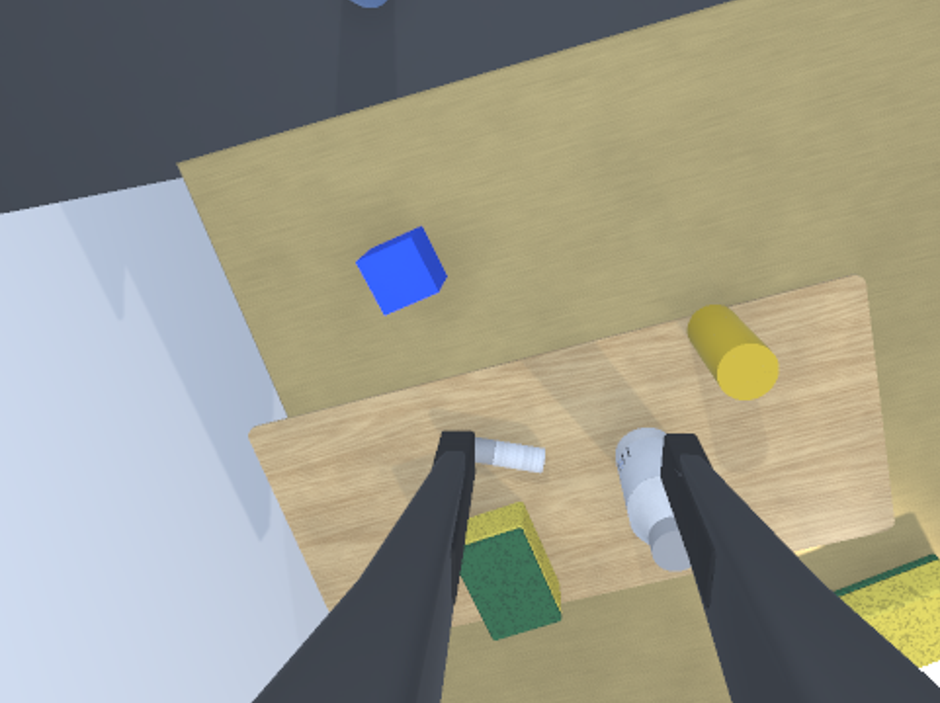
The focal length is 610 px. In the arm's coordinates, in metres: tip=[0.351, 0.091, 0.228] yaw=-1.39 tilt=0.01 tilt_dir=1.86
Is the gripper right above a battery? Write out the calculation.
Battery: pixel (509, 455)
Spot straight below the gripper: (546, 221)
Error right in the image ≈ -0.023 m
Error up in the image ≈ -0.173 m
Image right, in the arm's axes = (cos(yaw), sin(yaw)) = (cos(-1.39), sin(-1.39)) = (0.180, -0.984)
Image up, in the arm's axes = (-sin(yaw), cos(yaw)) = (0.984, 0.180)
Move = error right × image right + error up × image up = -0.023 × (0.180, -0.984) + (-0.173) × (0.984, 0.180) = (-0.174, -0.009) m
Target = tip + move = (0.351, 0.091) + (-0.174, -0.009) = (0.177, 0.082) m
Distance to move = √((-0.174)² + (-0.009)²) = 0.174 m
Lined up (within 0.02 m)? 0.174 ≥ 0.02, so no
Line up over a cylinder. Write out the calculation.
Cylinder: pixel (733, 352)
Spot straight below the gripper: (546, 221)
Error right in the image ≈ 0.113 m
Error up in the image ≈ -0.062 m
Image right, in the arm's axes = (cos(yaw), sin(yaw)) = (cos(-1.39), sin(-1.39)) = (0.180, -0.984)
Image up, in the arm's axes = (-sin(yaw), cos(yaw)) = (0.984, 0.180)
Move = error right × image right + error up × image up = 0.113 × (0.180, -0.984) + (-0.062) × (0.984, 0.180) = (-0.041, -0.122) m
Target = tip + move = (0.351, 0.091) + (-0.041, -0.122) = (0.310, -0.031) m
Distance to move = √((-0.041)² + (-0.122)²) = 0.129 m
Lined up already (within 0.02 m)? 0.129 ≥ 0.02, so no
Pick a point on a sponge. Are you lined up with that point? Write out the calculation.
Sponge: pixel (509, 573)
Spot straight below the gripper: (546, 221)
Error right in the image ≈ -0.022 m
Error up in the image ≈ -0.259 m
Image right, in the arm's axes = (cos(yaw), sin(yaw)) = (cos(-1.39), sin(-1.39)) = (0.180, -0.984)
Image up, in the arm's axes = (-sin(yaw), cos(yaw)) = (0.984, 0.180)
Move = error right × image right + error up × image up = -0.022 × (0.180, -0.984) + (-0.259) × (0.984, 0.180) = (-0.259, -0.025) m
Target = tip + move = (0.351, 0.091) + (-0.259, -0.025) = (0.092, 0.066) m
Distance to move = √((-0.259)² + (-0.025)²) = 0.260 m
Lined up (within 0.02 m)? 0.260 ≥ 0.02, so no
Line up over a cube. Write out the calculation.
Cube: pixel (403, 270)
Spot straight below the gripper: (546, 221)
Error right in the image ≈ -0.091 m
Error up in the image ≈ -0.026 m
Image right, in the arm's axes = (cos(yaw), sin(yaw)) = (cos(-1.39), sin(-1.39)) = (0.180, -0.984)
Image up, in the arm's axes = (-sin(yaw), cos(yaw)) = (0.984, 0.180)
Move = error right × image right + error up × image up = -0.091 × (0.180, -0.984) + (-0.026) × (0.984, 0.180) = (-0.042, 0.085) m
Target = tip + move = (0.351, 0.091) + (-0.042, 0.085) = (0.309, 0.176) m
Distance to move = √((-0.042)² + 0.085²) = 0.095 m
Lined up already (within 0.02 m)? 0.095 ≥ 0.02, so no
